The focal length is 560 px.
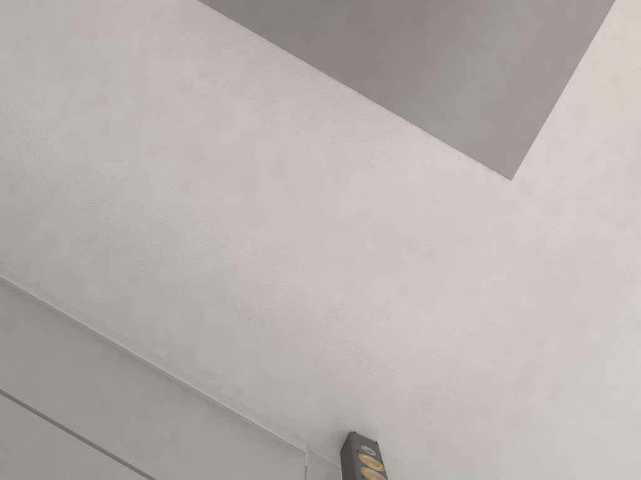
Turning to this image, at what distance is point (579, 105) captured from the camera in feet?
8.66

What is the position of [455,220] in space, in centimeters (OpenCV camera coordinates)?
(64, -9, 264)

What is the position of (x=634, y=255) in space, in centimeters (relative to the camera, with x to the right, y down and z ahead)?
(149, 7, 264)

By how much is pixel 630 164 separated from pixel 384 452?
5.93 ft

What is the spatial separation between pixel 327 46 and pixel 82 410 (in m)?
1.87

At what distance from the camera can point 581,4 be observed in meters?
2.64

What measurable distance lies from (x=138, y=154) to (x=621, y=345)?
247 cm

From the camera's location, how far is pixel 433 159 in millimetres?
2641

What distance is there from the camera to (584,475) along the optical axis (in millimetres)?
2640

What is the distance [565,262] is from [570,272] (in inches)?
2.2

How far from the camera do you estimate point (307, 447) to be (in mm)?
2640

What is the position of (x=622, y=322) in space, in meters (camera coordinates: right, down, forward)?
(1.44, 0.39, 2.64)

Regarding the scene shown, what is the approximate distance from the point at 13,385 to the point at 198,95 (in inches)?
59.4

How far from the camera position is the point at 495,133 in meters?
2.64

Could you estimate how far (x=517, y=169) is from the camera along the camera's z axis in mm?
2635

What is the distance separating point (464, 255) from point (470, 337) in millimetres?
394

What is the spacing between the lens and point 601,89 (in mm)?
2640

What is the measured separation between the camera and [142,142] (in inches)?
104
